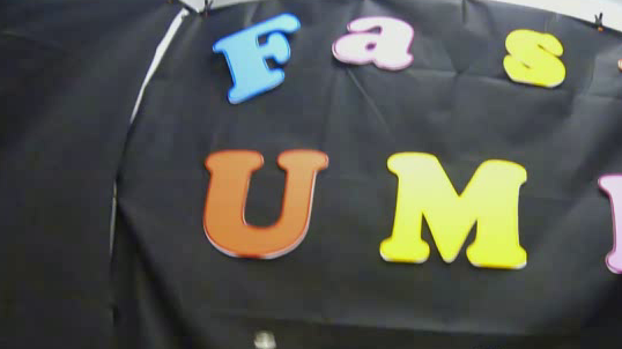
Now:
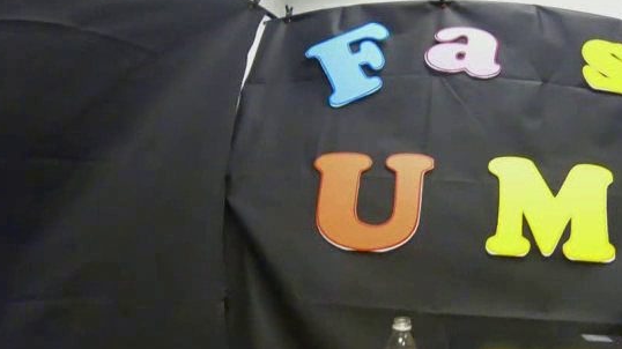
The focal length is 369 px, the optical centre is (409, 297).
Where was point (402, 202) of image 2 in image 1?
[292, 203]
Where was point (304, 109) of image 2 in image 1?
[203, 105]
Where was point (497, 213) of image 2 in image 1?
[395, 214]
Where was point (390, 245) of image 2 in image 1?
[277, 249]
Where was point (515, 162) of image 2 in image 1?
[417, 158]
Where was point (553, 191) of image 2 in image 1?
[458, 190]
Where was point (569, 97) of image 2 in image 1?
[485, 90]
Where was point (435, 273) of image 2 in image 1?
[326, 280]
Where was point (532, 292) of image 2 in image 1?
[432, 301]
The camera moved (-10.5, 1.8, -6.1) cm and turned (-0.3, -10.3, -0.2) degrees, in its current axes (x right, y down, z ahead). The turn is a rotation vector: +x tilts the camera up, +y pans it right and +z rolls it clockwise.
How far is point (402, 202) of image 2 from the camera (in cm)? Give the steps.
Same point in image 1: (292, 203)
Lens distortion: too large to triangulate
Depth by eye ≈ 89.4 cm
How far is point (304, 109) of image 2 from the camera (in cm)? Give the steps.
Same point in image 1: (203, 105)
Lens distortion: too large to triangulate
Depth by eye ≈ 88.9 cm
